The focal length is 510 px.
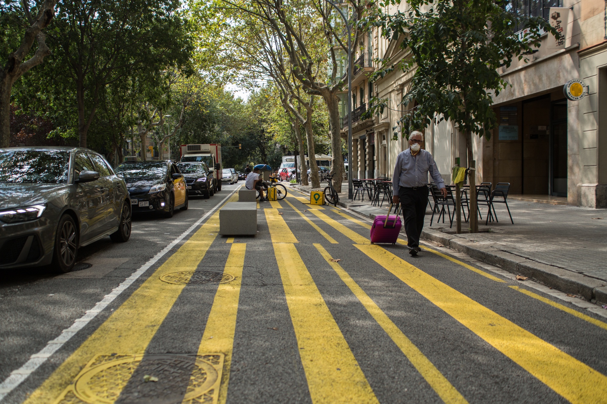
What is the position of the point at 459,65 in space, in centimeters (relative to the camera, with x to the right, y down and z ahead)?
(284, -250, 938)

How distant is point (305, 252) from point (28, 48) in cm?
979

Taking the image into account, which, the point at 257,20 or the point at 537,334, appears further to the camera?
the point at 257,20

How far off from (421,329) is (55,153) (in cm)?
572

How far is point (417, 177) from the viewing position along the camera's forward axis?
7836mm

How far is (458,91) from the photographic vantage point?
33.3ft

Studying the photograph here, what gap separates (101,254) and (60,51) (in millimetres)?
16940

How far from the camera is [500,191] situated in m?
11.1

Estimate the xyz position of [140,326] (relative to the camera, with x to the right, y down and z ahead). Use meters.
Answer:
(-1.30, 1.00, 4.12)

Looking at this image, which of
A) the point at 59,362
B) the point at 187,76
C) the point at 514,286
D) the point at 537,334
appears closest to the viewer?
the point at 59,362

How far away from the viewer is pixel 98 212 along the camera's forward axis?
7449 mm

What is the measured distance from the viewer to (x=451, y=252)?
27.6ft

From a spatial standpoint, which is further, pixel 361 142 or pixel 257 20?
pixel 361 142

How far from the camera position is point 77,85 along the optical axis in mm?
21906

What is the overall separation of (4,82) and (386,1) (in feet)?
31.4

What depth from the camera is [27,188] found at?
6.12 meters

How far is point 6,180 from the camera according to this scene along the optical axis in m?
6.52

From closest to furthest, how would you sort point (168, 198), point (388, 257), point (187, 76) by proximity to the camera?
point (388, 257) < point (168, 198) < point (187, 76)

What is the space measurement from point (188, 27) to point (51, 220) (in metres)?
19.7

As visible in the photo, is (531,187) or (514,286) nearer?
(514,286)

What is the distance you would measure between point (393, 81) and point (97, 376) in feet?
93.1

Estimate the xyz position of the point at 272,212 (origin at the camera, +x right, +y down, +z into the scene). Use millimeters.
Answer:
(-959, 318, 15844)

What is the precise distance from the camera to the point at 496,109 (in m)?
19.7
